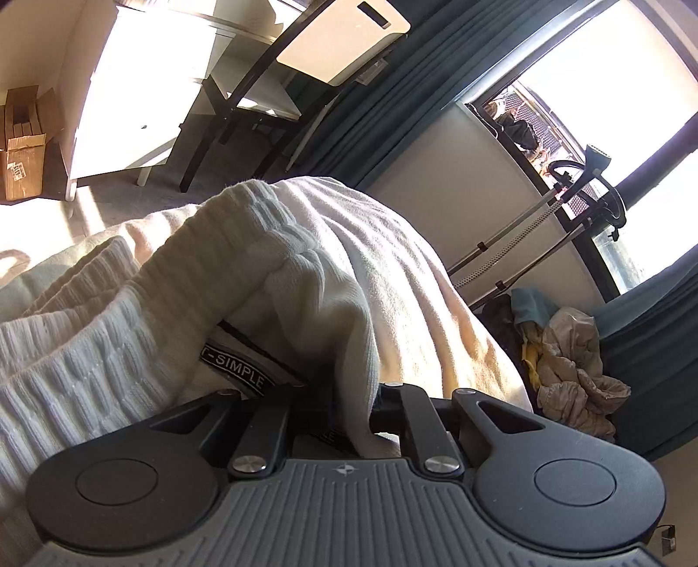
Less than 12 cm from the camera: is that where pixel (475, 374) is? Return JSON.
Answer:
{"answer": false}
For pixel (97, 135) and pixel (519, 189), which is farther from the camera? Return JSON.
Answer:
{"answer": "pixel (519, 189)"}
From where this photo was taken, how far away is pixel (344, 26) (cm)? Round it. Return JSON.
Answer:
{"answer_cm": 68}
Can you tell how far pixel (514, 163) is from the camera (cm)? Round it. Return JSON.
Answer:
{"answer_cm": 123}
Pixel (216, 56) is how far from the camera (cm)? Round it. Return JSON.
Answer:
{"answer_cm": 65}
